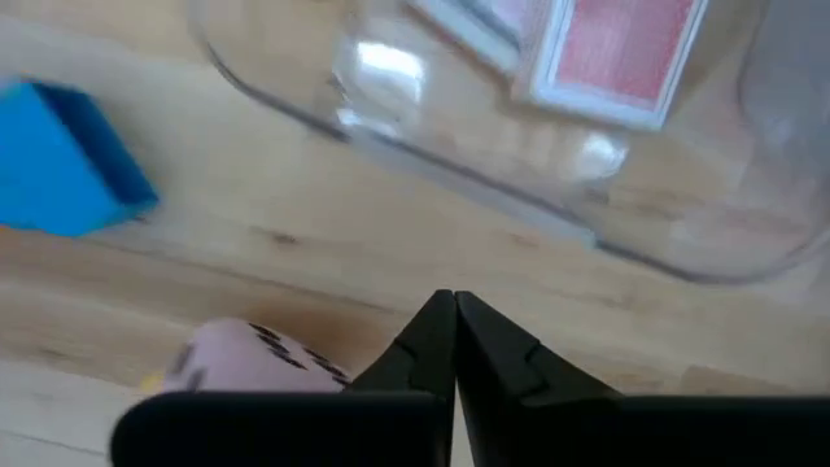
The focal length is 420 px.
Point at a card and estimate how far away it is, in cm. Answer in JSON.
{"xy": [610, 52], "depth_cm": 19.7}
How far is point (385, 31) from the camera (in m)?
0.197
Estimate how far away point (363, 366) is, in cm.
22.7
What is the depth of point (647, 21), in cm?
19.5
